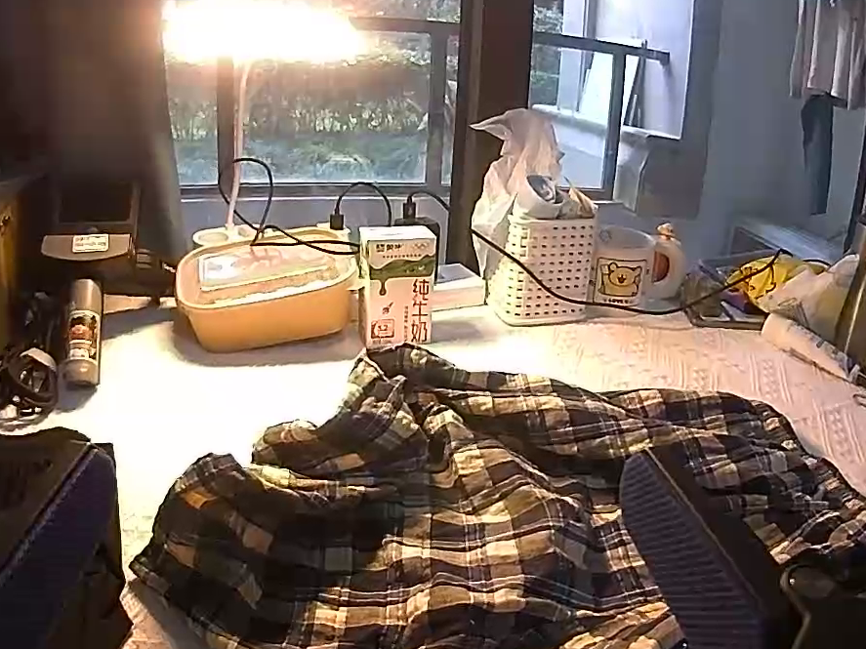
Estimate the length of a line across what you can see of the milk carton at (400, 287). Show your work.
True size ≈ 6.8 cm
Edge pixels: (360, 287), (433, 287)
Apparent size = 433 - 360 = 73 px
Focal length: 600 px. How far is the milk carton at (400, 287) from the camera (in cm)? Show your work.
Distance from the camera = focal length * true size / apparent size = 600 * 6.8 / 73 = 55.9 cm
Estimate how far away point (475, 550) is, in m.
0.298
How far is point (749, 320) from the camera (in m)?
0.582
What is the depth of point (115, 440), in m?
0.397
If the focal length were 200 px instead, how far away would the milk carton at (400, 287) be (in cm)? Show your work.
Distance from the camera = focal length * true size / apparent size = 200 * 6.8 / 73 = 18.6 cm
